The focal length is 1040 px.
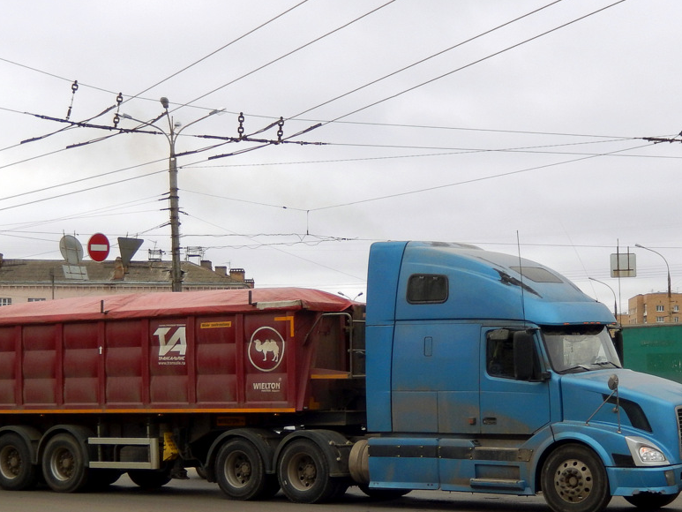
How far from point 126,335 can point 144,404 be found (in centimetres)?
114

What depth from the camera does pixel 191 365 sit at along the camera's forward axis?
1601 centimetres

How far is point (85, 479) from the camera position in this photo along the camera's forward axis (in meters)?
17.4

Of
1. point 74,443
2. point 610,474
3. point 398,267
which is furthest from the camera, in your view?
point 74,443

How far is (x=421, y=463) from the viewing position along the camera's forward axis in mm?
13988

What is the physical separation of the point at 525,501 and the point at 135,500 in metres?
6.11

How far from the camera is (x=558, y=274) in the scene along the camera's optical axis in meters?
14.6

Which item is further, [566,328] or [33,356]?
[33,356]

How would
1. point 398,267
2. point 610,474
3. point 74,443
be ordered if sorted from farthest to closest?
point 74,443
point 398,267
point 610,474

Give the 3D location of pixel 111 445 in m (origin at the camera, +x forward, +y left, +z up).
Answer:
(17.03, 3.72, -3.08)

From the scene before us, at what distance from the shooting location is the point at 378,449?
14.3 m

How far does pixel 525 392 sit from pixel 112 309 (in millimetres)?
7191

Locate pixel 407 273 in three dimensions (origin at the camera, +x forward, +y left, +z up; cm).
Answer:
(1453, -93, -24)

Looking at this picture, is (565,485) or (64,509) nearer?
(565,485)

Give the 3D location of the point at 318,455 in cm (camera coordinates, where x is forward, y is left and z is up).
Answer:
(1477, 31, -284)

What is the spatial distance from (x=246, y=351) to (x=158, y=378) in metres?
1.80

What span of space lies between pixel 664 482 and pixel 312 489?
507 centimetres

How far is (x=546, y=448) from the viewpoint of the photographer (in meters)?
12.9

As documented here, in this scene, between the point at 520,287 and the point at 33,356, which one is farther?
the point at 33,356

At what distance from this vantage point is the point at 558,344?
13.5 metres

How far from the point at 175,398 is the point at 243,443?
4.53ft

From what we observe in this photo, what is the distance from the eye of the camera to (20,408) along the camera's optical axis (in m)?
17.9

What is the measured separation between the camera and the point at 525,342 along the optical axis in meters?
13.2
